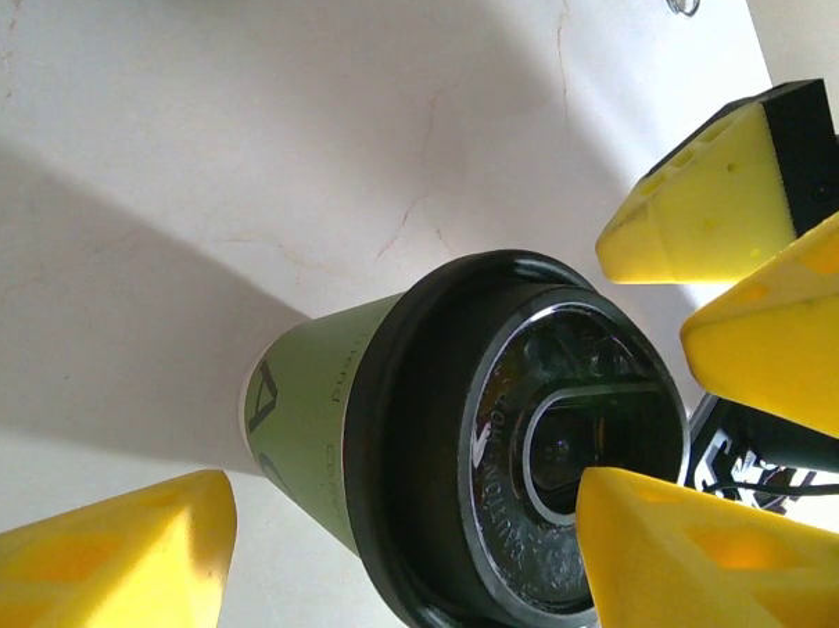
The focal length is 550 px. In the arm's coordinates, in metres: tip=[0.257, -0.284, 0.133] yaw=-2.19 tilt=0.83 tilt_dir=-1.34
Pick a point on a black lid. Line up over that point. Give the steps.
Black lid: at (504, 379)
Going straight down, the gripper lands at: (377, 488)
Offset right in the image: about 0.021 m
Offset up in the image: about 0.020 m
Image right, in the arm's axes = (cos(yaw), sin(yaw)) = (cos(-2.19), sin(-2.19)) = (-0.580, -0.814)
Image up, in the arm's axes = (-sin(yaw), cos(yaw)) = (0.814, -0.580)
Move = offset right * image right + offset up * image up = 0.021 * (-0.580, -0.814) + 0.020 * (0.814, -0.580) = (0.004, -0.029) m
New position = tip + move = (0.257, -0.284) + (0.004, -0.029) = (0.261, -0.313) m
Distance to move = sqrt(0.004^2 + (-0.029)^2) = 0.029 m
Lined up already (within 0.02 m)? 0.029 >= 0.02, so no
